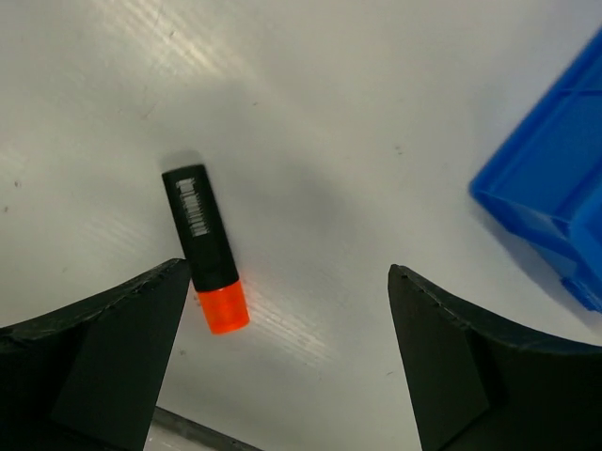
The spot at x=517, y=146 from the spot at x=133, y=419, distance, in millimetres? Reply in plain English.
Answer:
The straight-line distance between the spot at x=517, y=146 and the spot at x=133, y=419 is 259 millimetres.
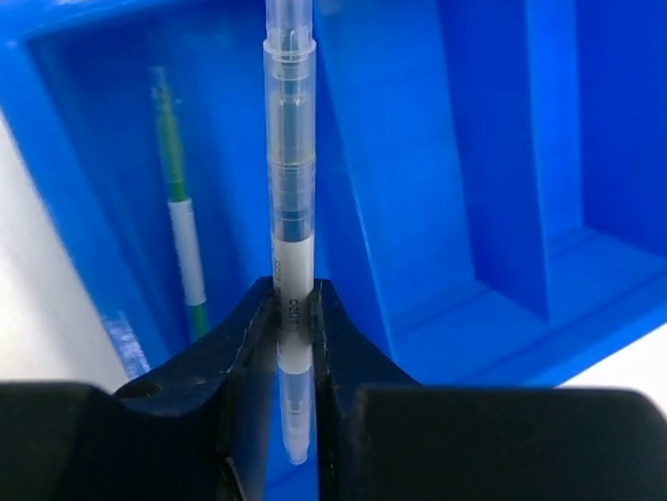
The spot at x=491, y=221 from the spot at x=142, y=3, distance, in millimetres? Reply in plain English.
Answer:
The straight-line distance between the spot at x=491, y=221 and the spot at x=142, y=3 is 199 millimetres.
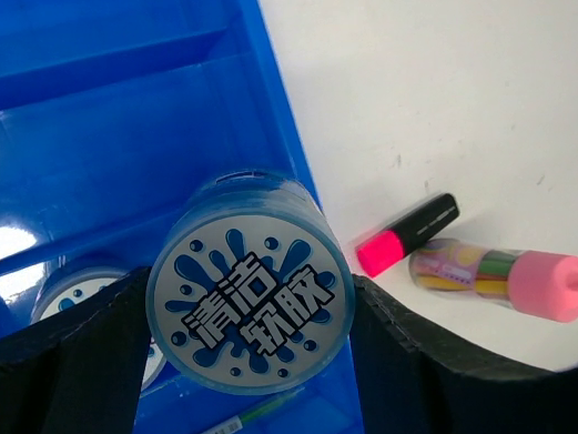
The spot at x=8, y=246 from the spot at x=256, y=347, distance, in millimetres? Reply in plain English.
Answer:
The straight-line distance between the spot at x=8, y=246 and the spot at x=256, y=347 is 183 millimetres.
